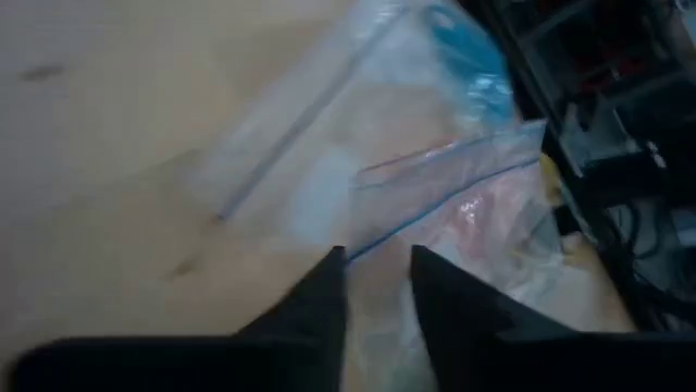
Input: Do you think the point at x=239, y=217 or the point at x=36, y=129 is closer to the camera?
Output: The point at x=36, y=129
Input: Tell me if the point at x=95, y=100 is nearer to the camera than 0.05 m.
Output: Nope
Input: How far away from the viewer does the point at x=39, y=17 sit (metres)?
Output: 0.105 m
Input: Looking at this photo, what's the depth of the point at x=670, y=201 (metres)?
Output: 0.380 m
Input: From the camera's viewpoint, is the point at x=44, y=197 closer in than the point at x=248, y=105?
Output: Yep
Input: Please estimate how far the point at x=36, y=129 lies from the point at x=95, y=100. (in metres)
Output: 0.018 m
Input: What distance is there between the point at x=239, y=217 and the point at x=44, y=197 (metres)?
Output: 0.054 m
